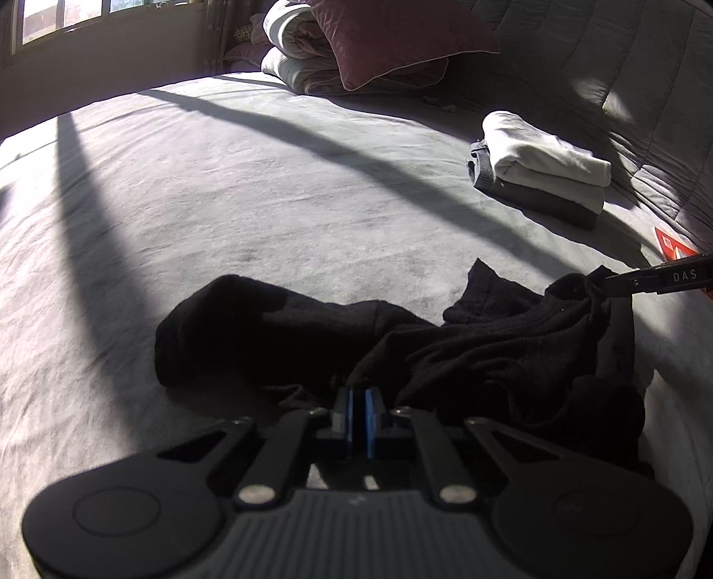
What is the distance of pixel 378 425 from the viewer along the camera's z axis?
0.318 feet

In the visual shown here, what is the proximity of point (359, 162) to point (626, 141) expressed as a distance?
0.653 meters

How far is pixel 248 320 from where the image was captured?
17.4 centimetres

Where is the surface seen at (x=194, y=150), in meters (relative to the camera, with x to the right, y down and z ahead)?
(-0.272, -0.239, 0.502)

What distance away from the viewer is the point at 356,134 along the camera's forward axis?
58.9 centimetres

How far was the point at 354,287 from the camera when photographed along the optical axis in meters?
0.247

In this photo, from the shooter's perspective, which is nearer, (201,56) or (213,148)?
(213,148)

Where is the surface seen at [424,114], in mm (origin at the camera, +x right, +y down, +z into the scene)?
(180, -474, 829)

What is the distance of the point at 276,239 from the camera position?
293 mm

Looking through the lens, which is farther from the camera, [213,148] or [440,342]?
[213,148]

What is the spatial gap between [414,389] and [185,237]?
0.245 metres

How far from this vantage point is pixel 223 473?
0.064 meters

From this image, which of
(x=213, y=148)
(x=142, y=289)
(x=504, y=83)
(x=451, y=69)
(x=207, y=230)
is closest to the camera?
(x=142, y=289)

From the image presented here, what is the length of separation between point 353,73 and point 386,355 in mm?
766

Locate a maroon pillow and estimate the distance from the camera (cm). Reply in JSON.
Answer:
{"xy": [397, 30], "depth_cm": 63.8}

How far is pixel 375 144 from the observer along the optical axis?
54.3 cm

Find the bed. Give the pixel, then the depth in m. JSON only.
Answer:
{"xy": [268, 195], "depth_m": 0.362}

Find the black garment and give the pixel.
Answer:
(498, 356)

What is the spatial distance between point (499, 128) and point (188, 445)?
1.744ft

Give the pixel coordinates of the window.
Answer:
(84, 6)

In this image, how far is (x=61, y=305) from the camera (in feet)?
0.659
